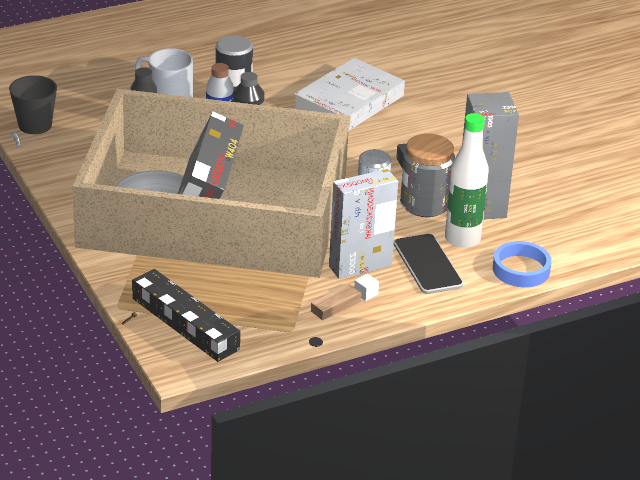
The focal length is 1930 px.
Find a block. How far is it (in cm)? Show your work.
Position in the image: (335, 302)
Edges: (313, 313), (358, 291)
Span in the image = sqrt((358 - 313)^2 + (313 - 291)^2) = 50 px
Physical span: about 8.2 cm
Distance from the camera = focal length * physical span / span in the image = 1930 * 8.2 / 50 = 316.5 cm
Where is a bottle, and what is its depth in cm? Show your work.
Position in the image: (468, 187)
Edges: (450, 178), (486, 181)
Span in the image = sqrt((486 - 450)^2 + (181 - 178)^2) = 36 px
Physical span: about 5.8 cm
Distance from the camera = focal length * physical span / span in the image = 1930 * 5.8 / 36 = 310.9 cm
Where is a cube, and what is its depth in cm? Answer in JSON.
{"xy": [367, 286], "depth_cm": 301.7}
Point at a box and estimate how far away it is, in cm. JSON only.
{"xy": [212, 158], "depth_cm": 308.4}
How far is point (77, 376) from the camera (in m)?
4.073
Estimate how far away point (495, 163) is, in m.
3.159
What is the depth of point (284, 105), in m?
3.488
